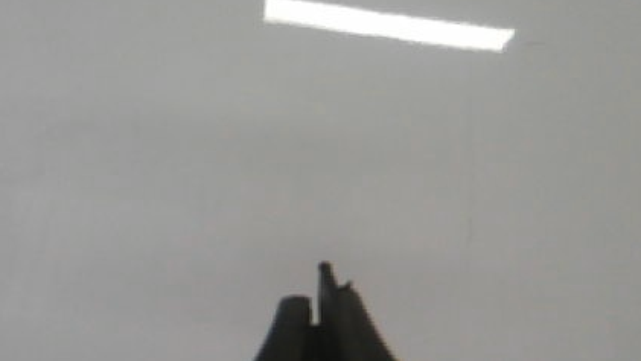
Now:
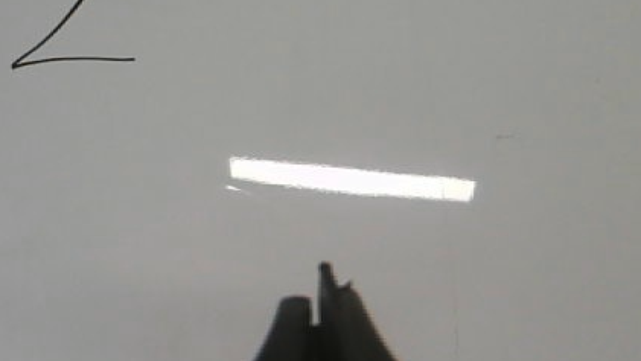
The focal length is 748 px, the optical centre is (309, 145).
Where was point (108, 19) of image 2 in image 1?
out of view
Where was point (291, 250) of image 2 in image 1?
[326, 143]
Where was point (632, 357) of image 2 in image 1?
[635, 253]
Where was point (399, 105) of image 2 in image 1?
[438, 8]
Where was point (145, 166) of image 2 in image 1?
[192, 58]
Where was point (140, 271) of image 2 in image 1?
[188, 155]
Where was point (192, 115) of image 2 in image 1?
[237, 10]
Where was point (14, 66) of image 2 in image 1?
out of view
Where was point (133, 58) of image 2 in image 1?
out of view
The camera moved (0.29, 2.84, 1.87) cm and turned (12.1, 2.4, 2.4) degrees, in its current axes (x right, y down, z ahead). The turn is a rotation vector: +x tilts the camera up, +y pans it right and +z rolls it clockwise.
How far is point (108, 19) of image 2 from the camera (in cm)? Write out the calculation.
Same point in image 1: out of view, so can't triangulate
Depth: about 36.3 cm
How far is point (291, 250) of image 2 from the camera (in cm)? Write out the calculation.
Same point in image 1: (326, 143)
Lens distortion: small
With the camera's turn undone = (326, 143) rotated by (-12.1, -2.4, -2.4) degrees = (298, 303)
Parallax in y = 303 - 250 = 53 px
Pixels from centre = 303 - 145 = 158 px
Depth = (focal length * move down - pixels from centre * move ahead) / parallax = (748 * 2.84 - 158 * 1.87) / 53 = (2124.32 - 295.46) / 53 = 1828.86 / 53 = 34.5 cm
